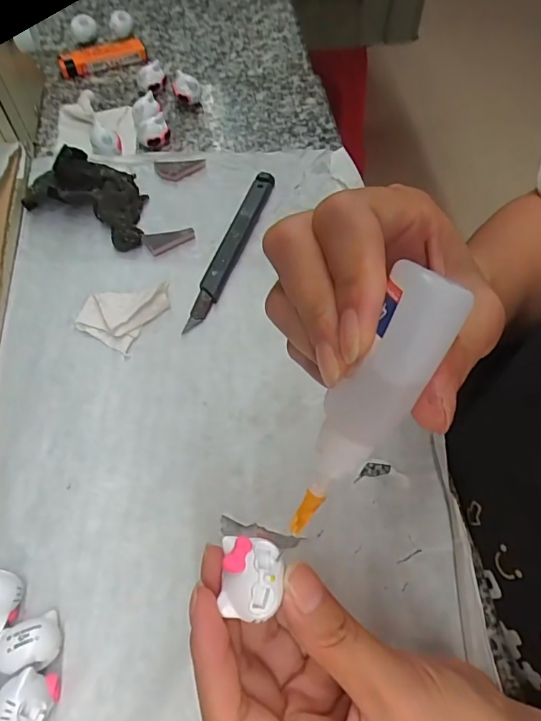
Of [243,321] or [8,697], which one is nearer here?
[8,697]

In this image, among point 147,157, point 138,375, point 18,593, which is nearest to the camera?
point 18,593

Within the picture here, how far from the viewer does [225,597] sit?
15.7cm

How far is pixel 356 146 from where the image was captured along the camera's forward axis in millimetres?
1393

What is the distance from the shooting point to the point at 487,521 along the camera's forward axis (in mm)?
245

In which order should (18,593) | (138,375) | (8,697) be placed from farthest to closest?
(138,375)
(18,593)
(8,697)

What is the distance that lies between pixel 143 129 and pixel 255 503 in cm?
30.0

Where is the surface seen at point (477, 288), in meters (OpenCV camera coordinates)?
(0.067, -0.023, 0.157)

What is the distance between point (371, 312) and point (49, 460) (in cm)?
21.3

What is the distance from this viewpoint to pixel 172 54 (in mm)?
471

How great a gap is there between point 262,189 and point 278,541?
25.0cm

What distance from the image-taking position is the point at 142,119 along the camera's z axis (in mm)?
391

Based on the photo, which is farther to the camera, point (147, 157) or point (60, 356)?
point (147, 157)

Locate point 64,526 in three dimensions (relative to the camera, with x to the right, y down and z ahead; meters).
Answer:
(-0.104, 0.084, 0.247)

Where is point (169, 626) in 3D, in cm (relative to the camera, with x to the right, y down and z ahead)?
(-4.7, 12.4, 22.8)

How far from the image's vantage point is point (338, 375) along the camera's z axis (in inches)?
5.40

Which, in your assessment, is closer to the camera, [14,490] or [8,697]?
[8,697]

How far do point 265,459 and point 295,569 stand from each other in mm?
107

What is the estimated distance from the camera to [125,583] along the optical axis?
0.24m

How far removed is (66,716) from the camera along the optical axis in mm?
210

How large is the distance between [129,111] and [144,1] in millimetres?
199

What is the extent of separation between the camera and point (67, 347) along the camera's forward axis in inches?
11.79

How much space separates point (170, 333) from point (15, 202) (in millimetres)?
156
